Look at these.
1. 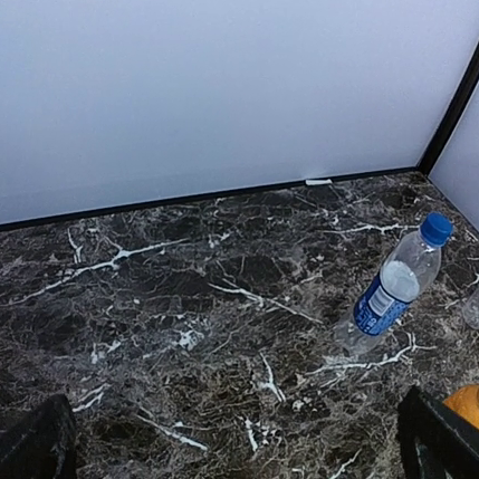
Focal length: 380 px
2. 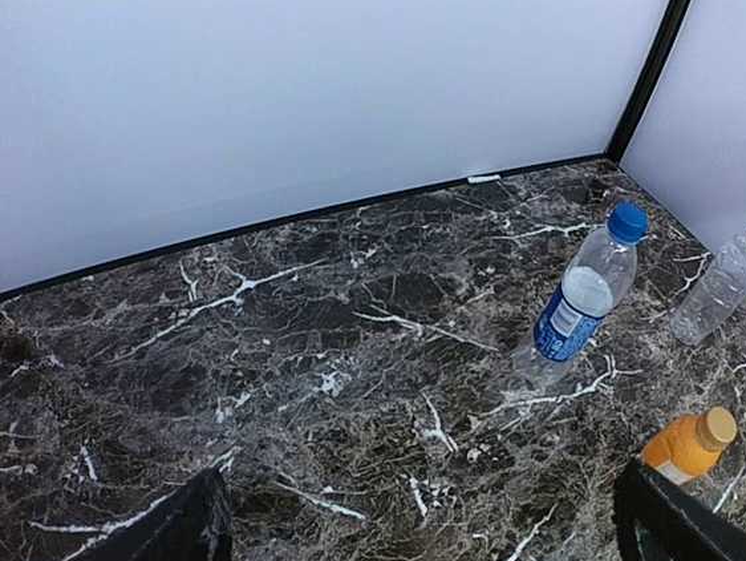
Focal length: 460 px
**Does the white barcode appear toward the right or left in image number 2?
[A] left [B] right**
[B] right

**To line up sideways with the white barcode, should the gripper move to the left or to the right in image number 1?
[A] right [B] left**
[A] right

